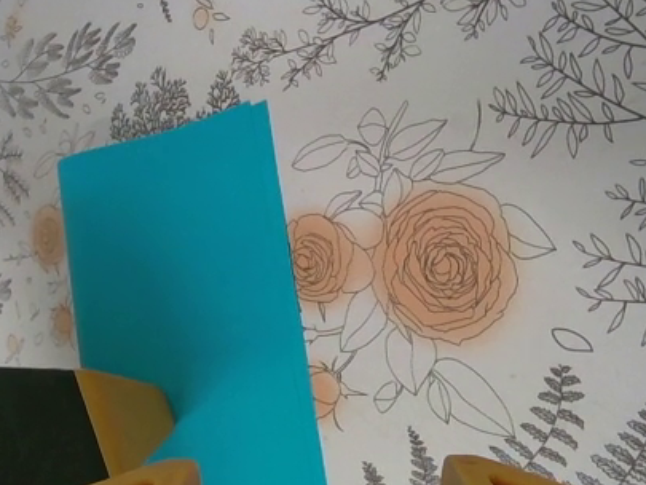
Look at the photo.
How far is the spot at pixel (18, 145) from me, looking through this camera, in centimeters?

approx. 28.6 centimeters

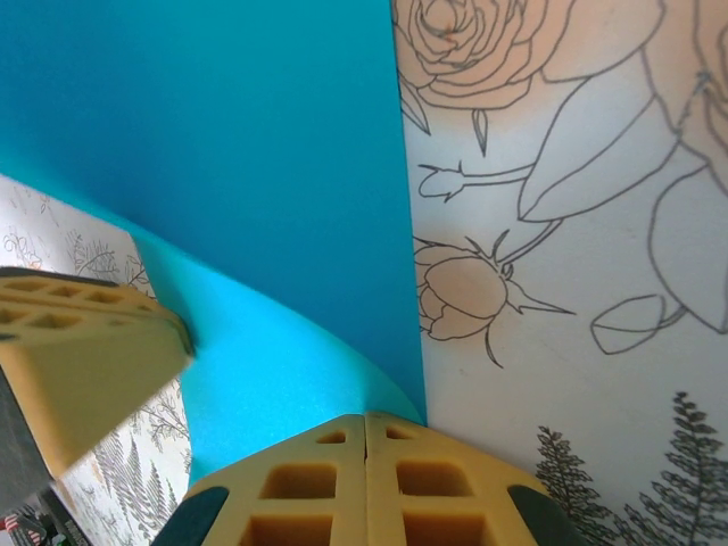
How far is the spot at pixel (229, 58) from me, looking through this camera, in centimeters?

approx. 7.8 centimeters

